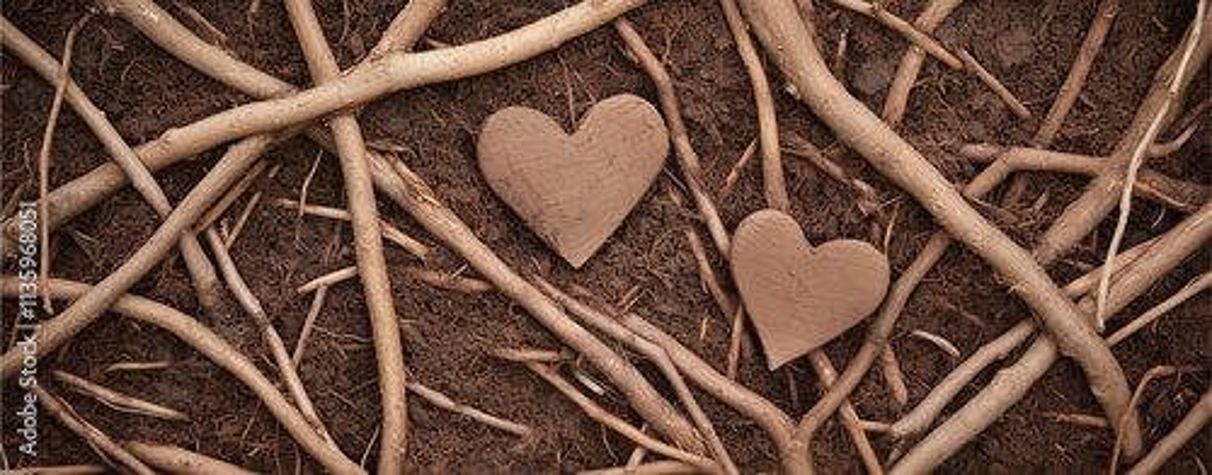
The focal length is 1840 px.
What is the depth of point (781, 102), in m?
0.627
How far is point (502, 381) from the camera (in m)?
0.620
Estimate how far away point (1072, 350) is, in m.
0.627
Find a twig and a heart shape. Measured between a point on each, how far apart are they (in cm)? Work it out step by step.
Twig: at (47, 144), depth ≈ 59.2 cm
Heart shape: at (575, 170), depth ≈ 60.9 cm
Gap in the image plane ≈ 17.0 cm
Depth gap = 60.9 − 59.2 = 1.7 cm
Distance = √(gap in the image plane² + depth gap²) = √(17.0² + 1.7²) = 17.1 cm
